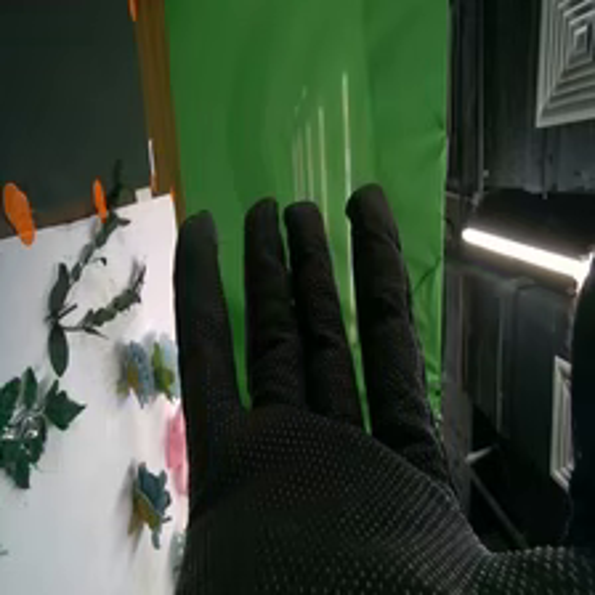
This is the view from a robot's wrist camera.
I want the depth gap: how far behind point (65, 261) is point (139, 532)?
7 cm

Taking depth into account, what's the distance between the dark-leaved sprig at (99, 312) and point (62, 179)?
7 cm

Next: point (179, 468) or the dark-leaved sprig at (99, 312), which is closer to the camera?
The dark-leaved sprig at (99, 312)

